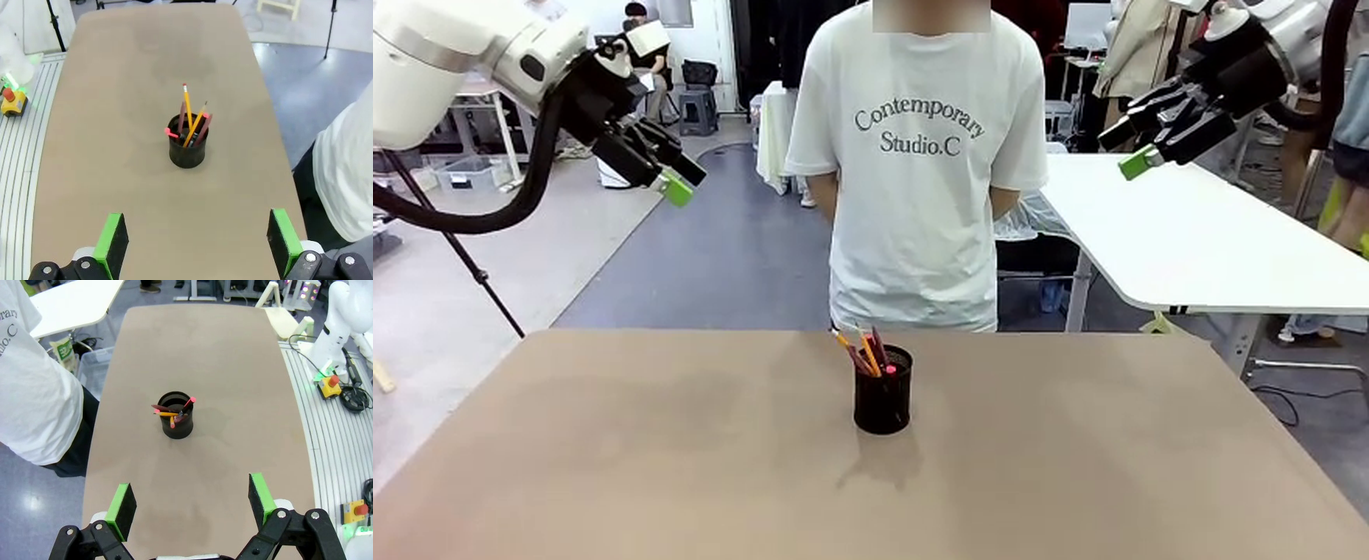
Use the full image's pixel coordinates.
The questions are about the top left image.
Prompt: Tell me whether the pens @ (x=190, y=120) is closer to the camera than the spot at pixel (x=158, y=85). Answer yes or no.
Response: Yes

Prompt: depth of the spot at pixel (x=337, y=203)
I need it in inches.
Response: 24in, roughly.

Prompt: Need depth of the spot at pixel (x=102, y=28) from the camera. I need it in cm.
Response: 86cm or so.

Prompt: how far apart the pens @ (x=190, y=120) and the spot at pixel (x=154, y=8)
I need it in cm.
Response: Approximately 60cm.

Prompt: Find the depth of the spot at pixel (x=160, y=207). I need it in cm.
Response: The spot at pixel (x=160, y=207) sits about 55cm away.

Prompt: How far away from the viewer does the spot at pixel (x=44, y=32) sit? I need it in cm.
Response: The spot at pixel (x=44, y=32) sits about 172cm away.

